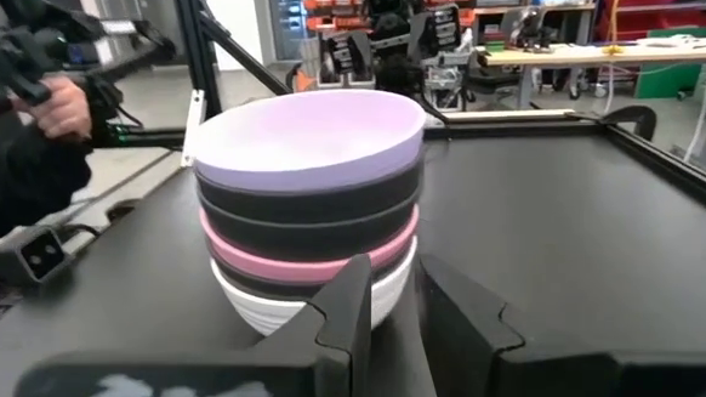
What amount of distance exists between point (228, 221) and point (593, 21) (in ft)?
15.362

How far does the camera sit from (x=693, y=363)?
3.4 cm

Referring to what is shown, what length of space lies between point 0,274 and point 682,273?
2.096ft

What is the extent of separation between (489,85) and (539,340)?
3637 millimetres

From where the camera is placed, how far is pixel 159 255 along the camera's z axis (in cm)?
42.9

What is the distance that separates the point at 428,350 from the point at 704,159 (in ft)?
11.859

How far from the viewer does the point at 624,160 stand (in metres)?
0.581

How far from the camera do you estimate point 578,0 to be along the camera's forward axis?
3.841 meters

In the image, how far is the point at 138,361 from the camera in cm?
3.4

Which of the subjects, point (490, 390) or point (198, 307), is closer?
point (490, 390)

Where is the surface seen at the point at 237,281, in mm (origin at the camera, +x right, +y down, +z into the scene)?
(-71, 50, 238)

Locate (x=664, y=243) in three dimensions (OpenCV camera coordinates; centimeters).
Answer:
(31.4, 4.5, 38.9)

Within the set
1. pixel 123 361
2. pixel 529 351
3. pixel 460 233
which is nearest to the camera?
pixel 123 361

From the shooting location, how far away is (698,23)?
382.7 cm

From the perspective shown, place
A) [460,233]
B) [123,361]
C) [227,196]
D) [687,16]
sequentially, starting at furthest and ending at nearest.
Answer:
[687,16]
[460,233]
[227,196]
[123,361]

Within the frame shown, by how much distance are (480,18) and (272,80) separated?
332.3cm

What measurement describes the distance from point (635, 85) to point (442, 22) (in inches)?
187.96

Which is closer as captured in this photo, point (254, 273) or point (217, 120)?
point (254, 273)

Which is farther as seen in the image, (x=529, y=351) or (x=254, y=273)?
(x=254, y=273)

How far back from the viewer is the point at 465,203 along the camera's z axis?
49.5 cm

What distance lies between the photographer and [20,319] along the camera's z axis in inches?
13.65

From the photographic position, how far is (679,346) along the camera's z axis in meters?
0.276

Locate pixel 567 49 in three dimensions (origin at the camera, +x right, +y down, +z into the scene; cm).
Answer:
(144.5, -100.7, 262.6)
